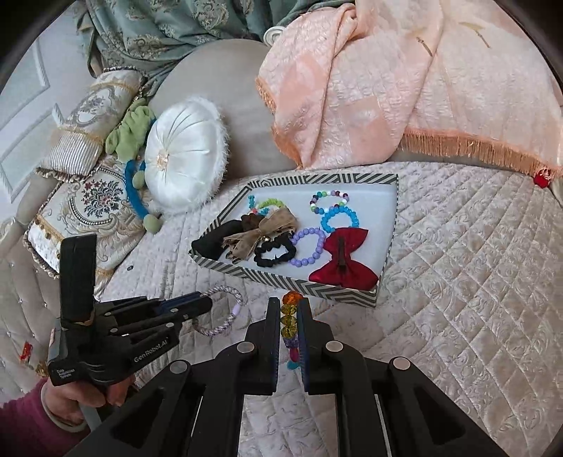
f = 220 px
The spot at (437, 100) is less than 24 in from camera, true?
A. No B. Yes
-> B
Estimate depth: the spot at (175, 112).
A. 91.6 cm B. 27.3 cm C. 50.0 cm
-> C
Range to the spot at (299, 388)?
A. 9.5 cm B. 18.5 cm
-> B
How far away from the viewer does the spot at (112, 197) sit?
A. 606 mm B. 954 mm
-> A
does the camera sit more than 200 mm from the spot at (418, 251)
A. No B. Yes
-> B
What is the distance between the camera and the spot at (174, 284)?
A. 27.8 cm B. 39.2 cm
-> B
